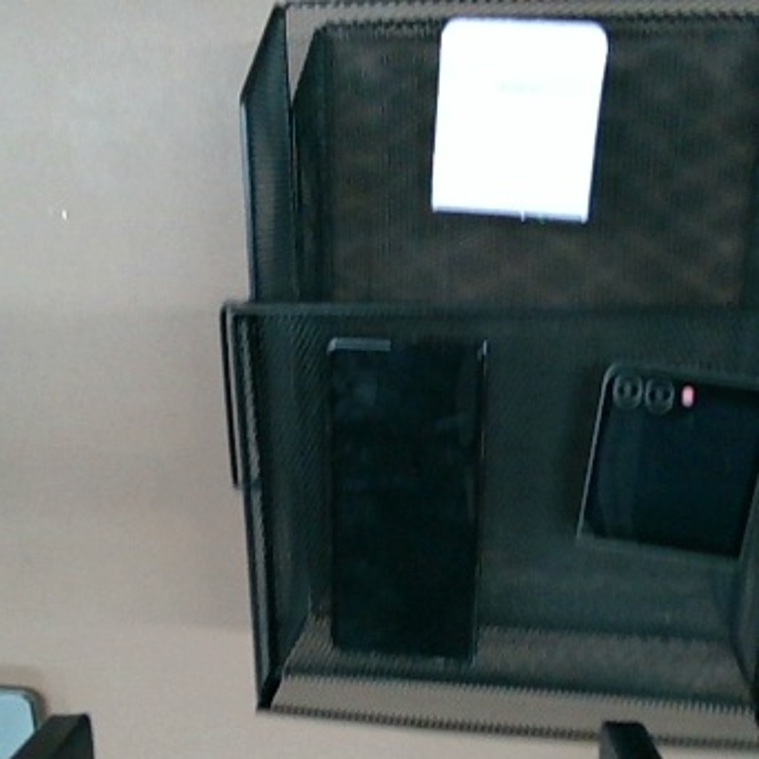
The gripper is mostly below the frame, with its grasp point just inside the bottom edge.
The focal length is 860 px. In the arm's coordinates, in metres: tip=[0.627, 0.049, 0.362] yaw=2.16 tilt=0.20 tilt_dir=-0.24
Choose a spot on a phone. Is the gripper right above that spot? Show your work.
Phone: pixel (409, 398)
Going straight down, the gripper lands at: (459, 433)
Offset right in the picture: about -0.022 m
Offset up in the picture: about 0.016 m
Picture right, in the arm's axes = (cos(yaw), sin(yaw)) = (cos(2.16), sin(2.16)) = (-0.556, 0.831)
Picture up, in the arm's axes = (-sin(yaw), cos(yaw)) = (-0.831, -0.556)
Move = offset right * picture right + offset up * picture up = -0.022 * (-0.556, 0.831) + 0.016 * (-0.831, -0.556) = (-0.001, -0.027) m
Goal = tip + move = (0.627, 0.049) + (-0.001, -0.027) = (0.626, 0.022) m
Distance to move = sqrt((-0.001)^2 + (-0.027)^2) = 0.027 m
Lined up (within 0.02 m)? 0.027 >= 0.02, so no
